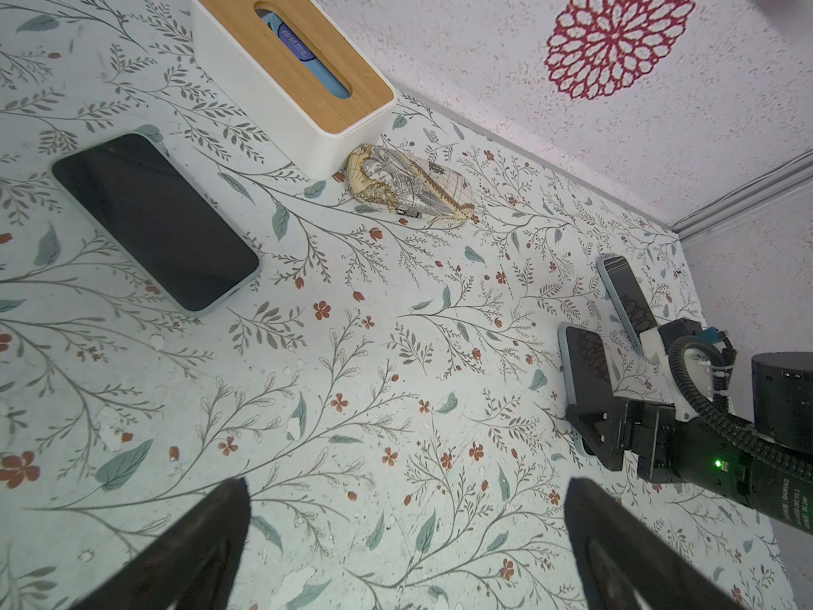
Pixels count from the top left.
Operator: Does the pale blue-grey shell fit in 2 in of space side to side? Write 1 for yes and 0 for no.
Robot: 0
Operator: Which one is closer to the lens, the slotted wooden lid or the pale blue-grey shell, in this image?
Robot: the pale blue-grey shell
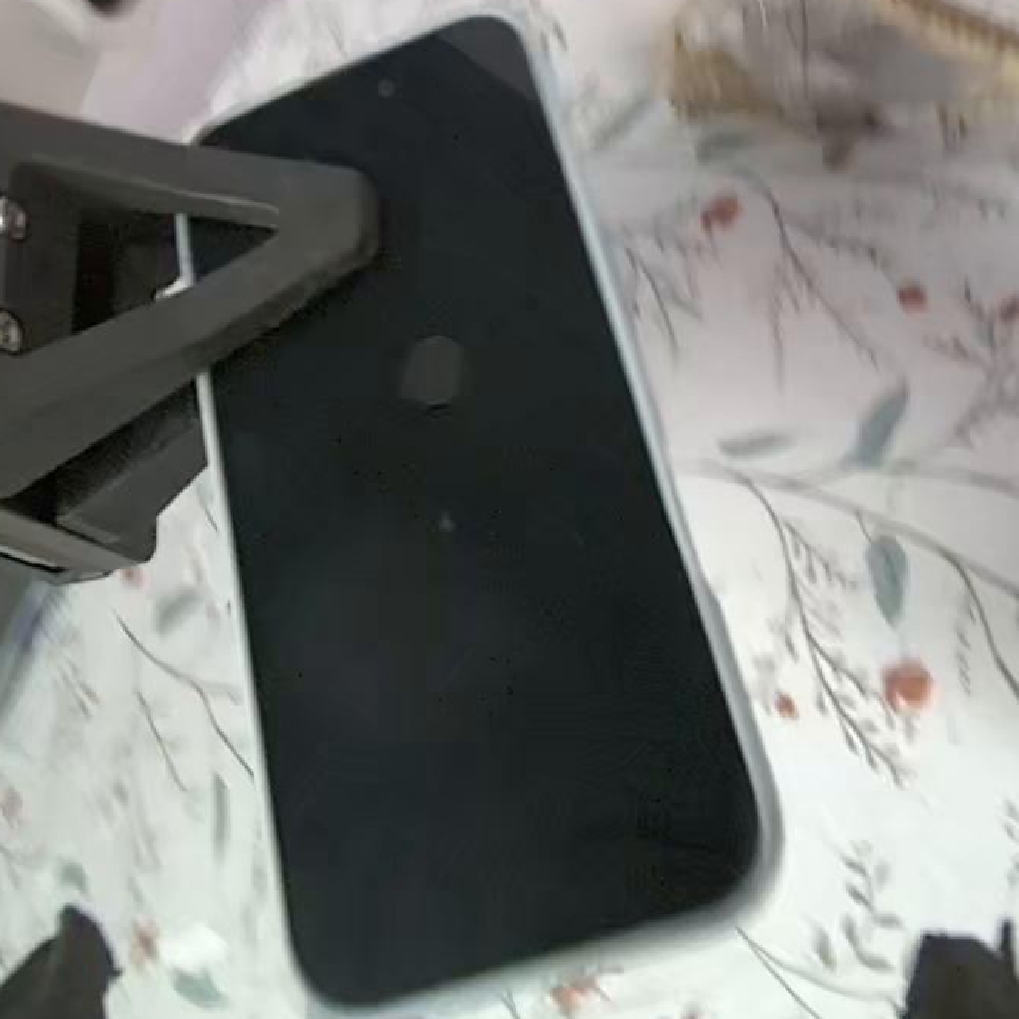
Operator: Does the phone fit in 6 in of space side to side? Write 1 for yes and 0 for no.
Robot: 1
